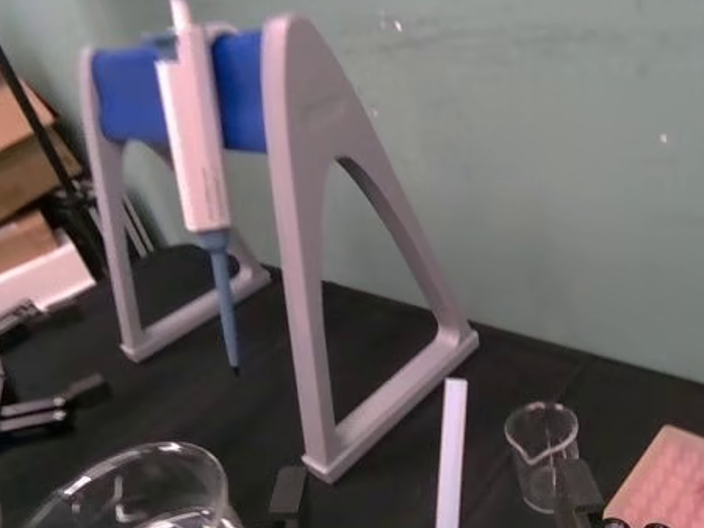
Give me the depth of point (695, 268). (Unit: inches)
Point (695, 268) sits about 24.8 in away.
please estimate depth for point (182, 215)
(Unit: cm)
Approximately 156.0 cm.
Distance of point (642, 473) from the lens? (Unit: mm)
Point (642, 473) sits about 280 mm away.
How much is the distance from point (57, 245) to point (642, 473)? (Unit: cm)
It comes to 168.4 cm.
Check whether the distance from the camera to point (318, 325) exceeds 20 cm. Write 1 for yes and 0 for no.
1
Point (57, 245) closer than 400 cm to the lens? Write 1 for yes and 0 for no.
1
